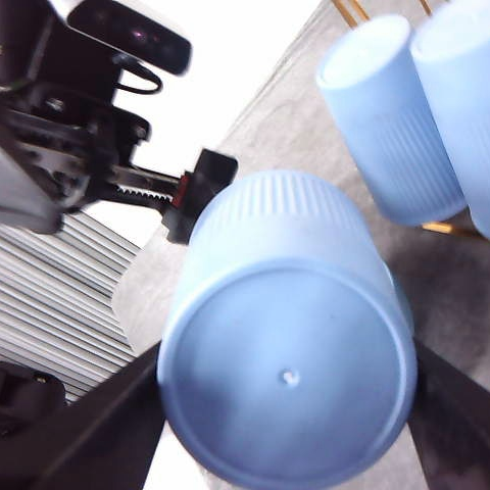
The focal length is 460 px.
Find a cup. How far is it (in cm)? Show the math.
Pixel: (288, 361)
Edges: (173, 302), (416, 368)
Span in the image = √((416 − 173)² + (368 − 302)²) = 252 px
Physical span ≈ 5.2 cm
Depth = focal length × physical span / span in the image = 460 × 5.2 / 252 = 9.5 cm
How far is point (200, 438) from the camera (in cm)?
10.0
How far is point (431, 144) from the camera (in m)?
0.256
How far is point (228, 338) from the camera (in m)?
0.095
